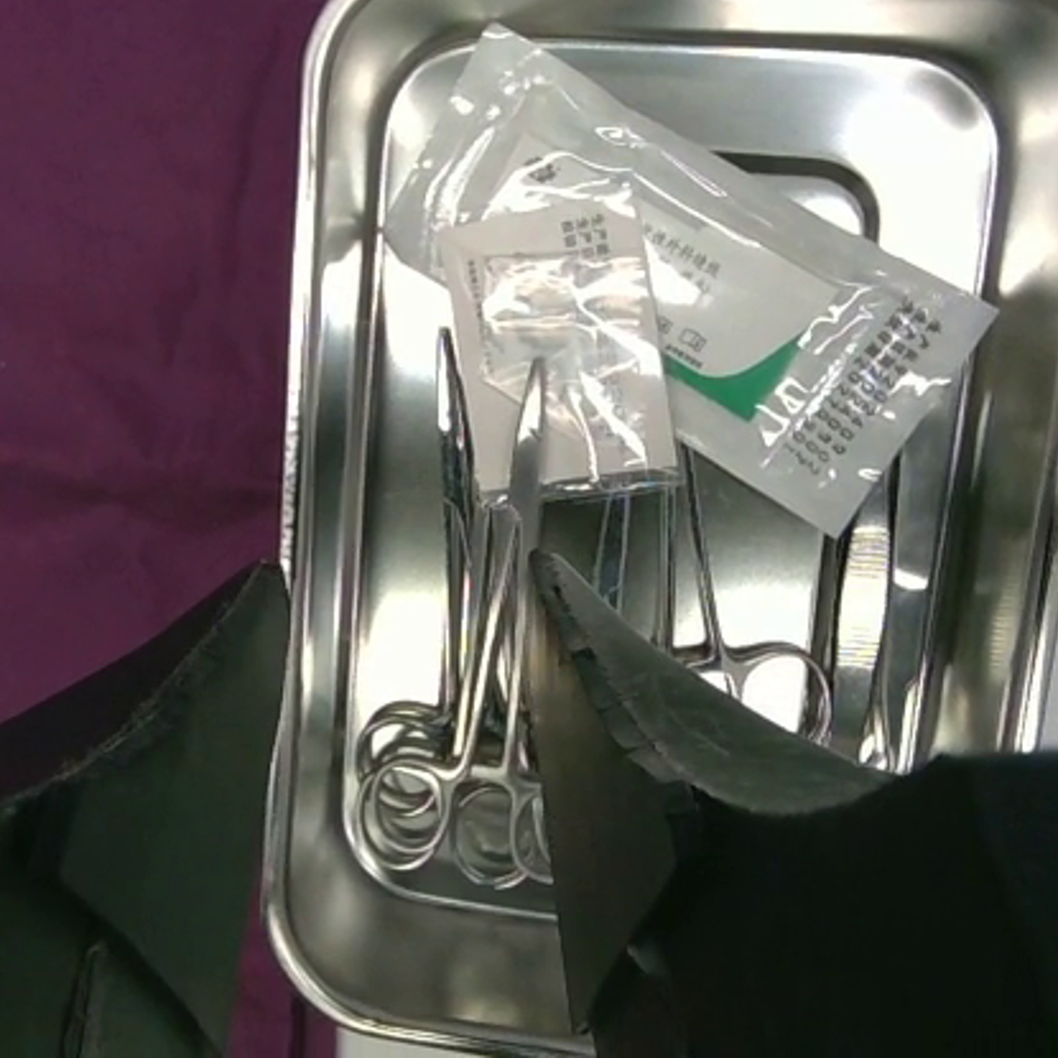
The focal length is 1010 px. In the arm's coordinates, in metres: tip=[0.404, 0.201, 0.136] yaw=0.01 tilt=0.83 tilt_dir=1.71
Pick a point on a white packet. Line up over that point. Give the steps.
White packet: at (549, 281)
Going straight down, the gripper lands at: (477, 510)
Offset right in the picture ≈ 0.019 m
Offset up in the picture ≈ 0.055 m
Picture right, in the arm's axes = (cos(yaw), sin(yaw)) = (cos(0.01), sin(0.01)) = (1.000, 0.010)
Picture up, in the arm's axes = (-sin(yaw), cos(yaw)) = (-0.010, 1.000)
Move = offset right × picture right + offset up × picture up = 0.019 × (1.000, 0.010) + 0.055 × (-0.010, 1.000) = (0.018, 0.055) m
New position = tip + move = (0.404, 0.201) + (0.018, 0.055) = (0.422, 0.256) m
Length of the move = √(0.018² + 0.055²) = 0.058 m
Lined up before moving (within 0.02 m)? 0.058 ≥ 0.02, so no
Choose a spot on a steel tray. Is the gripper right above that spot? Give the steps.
Steel tray: at (939, 100)
Going straight down, the gripper lands at: (477, 510)
Offset right in the picture ≈ 0.107 m
Offset up in the picture ≈ 0.094 m
Picture right, in the arm's axes = (cos(yaw), sin(yaw)) = (cos(0.01), sin(0.01)) = (1.000, 0.010)
Picture up, in the arm's axes = (-sin(yaw), cos(yaw)) = (-0.010, 1.000)
Move = offset right × picture right + offset up × picture up = 0.107 × (1.000, 0.010) + 0.094 × (-0.010, 1.000) = (0.106, 0.095) m
New position = tip + move = (0.404, 0.201) + (0.106, 0.095) = (0.510, 0.296) m
Length of the move = √(0.106² + 0.095²) = 0.142 m
Lined up (within 0.02 m)? 0.142 ≥ 0.02, so no
